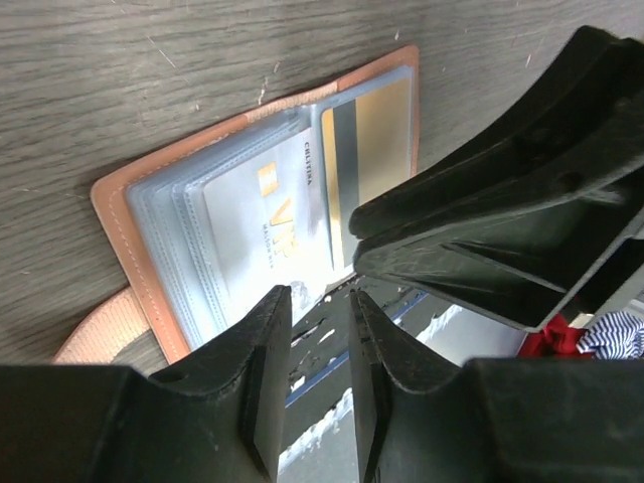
Input: Find the difference in distance from the camera, pixel (258, 98) versus the holder at (116, 217). Reply in plain English.
Output: My estimate is 0.024 m.
Input: Find the difference in distance from the camera, the tan-gold card at (382, 122) versus the pale card at (265, 217). Reply in plain English.
Output: My estimate is 0.035 m.
Input: Find the difference in distance from the camera, pixel (187, 322) versus pixel (398, 378). Reply in plain English.
Output: My estimate is 0.095 m.
Input: Find the difference in distance from the camera, pixel (331, 259) versus pixel (464, 209). Reply in plain English.
Output: My estimate is 0.056 m.
Input: Find the difference in distance from the camera, pixel (515, 138) versus pixel (74, 356). Reply in plain English.
Output: My estimate is 0.027 m.
Input: Please determine how far apart the pale card at (265, 217) and the holder at (116, 217) are. Reply in plain English.
Output: I get 0.053 m.
